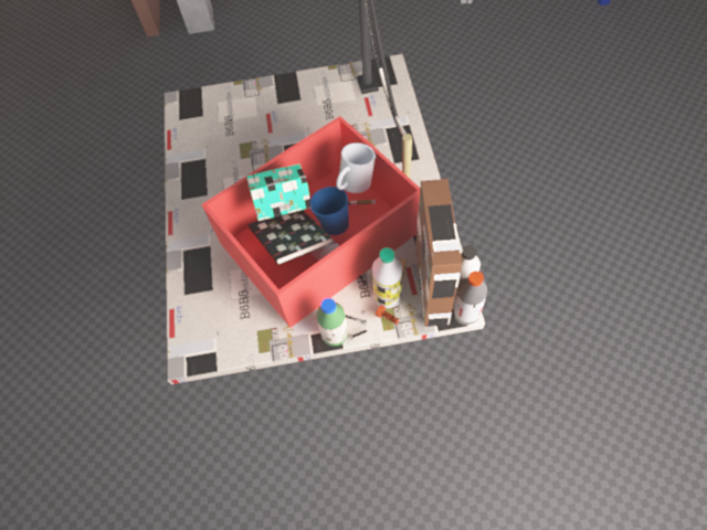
Between the bottle near (387,278) and the point at (673,498), the greater distance from the camera belongs to the point at (673,498).
By my estimate, the point at (308,152) is 1.42 m from the camera.
The camera sees the book near (289,235) at a depth of 1.32 m.
Looking through the camera, the point at (229,210) is about 1.38 m away.
Between the box near (436,252) and the point at (560,427), the one lying at greater depth is the point at (560,427).
Depth comparison of the point at (372,411) and the point at (348,188): the farther is the point at (372,411).
Taking depth into account, the point at (673,498) and the bottle near (387,278) are 1.39 m apart.
Seen from the camera, the point at (439,221) lies at a depth of 1.12 m.
